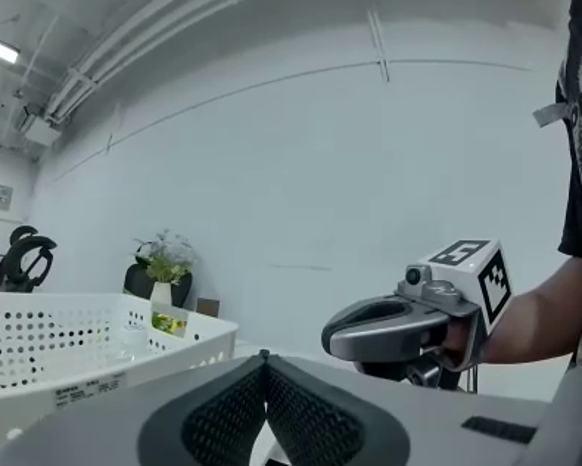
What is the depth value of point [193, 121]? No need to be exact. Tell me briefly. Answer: It's about 1.4 metres away.
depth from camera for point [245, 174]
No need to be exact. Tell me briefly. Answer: I'd say 1.2 metres.
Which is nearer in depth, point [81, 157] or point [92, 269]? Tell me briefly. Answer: Point [92, 269] is in front.
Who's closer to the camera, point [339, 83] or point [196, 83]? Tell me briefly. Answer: Should be point [339, 83].
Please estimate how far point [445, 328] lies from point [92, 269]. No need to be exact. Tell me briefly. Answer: Roughly 2.5 metres.
